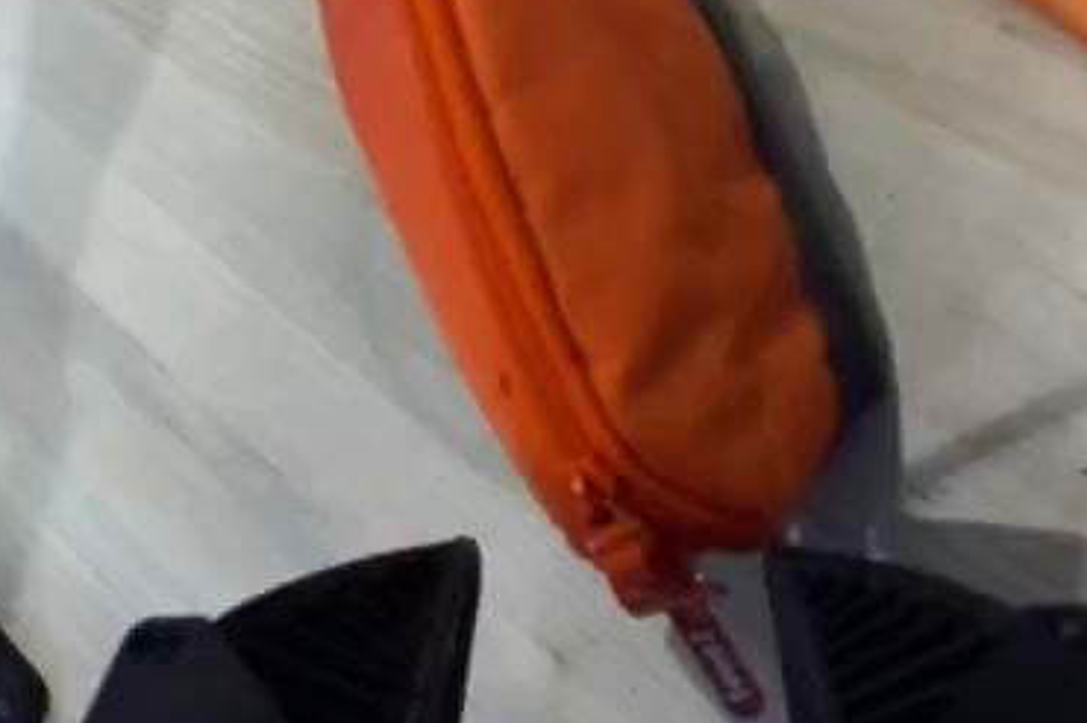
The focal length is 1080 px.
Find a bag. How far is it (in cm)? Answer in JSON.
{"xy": [544, 107], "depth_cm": 18.1}
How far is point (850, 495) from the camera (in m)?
0.252
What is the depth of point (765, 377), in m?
0.203
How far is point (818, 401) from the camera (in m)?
0.213
